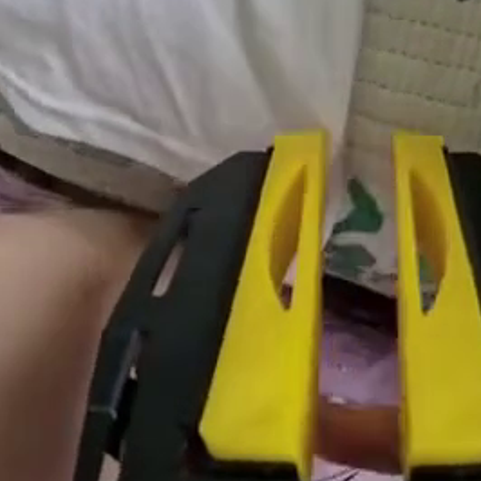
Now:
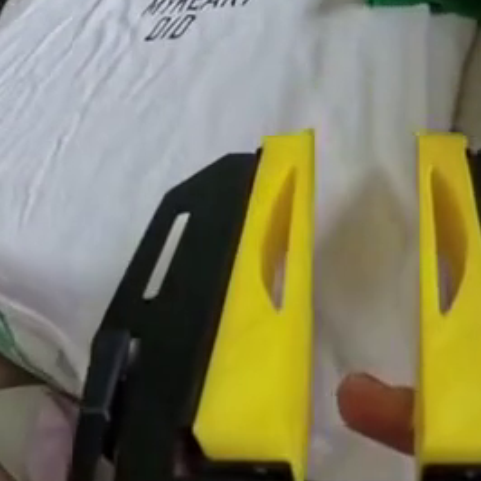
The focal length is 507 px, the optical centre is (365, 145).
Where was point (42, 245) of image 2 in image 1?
out of view
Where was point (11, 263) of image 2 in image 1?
out of view
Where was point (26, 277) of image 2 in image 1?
out of view
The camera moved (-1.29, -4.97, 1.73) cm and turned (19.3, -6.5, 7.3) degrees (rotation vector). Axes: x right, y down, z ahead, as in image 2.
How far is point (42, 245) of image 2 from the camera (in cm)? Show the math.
In image 1: out of view, so can't triangulate
Depth: about 24.9 cm
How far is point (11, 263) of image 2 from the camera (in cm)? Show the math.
In image 1: out of view, so can't triangulate
Depth: about 25.7 cm
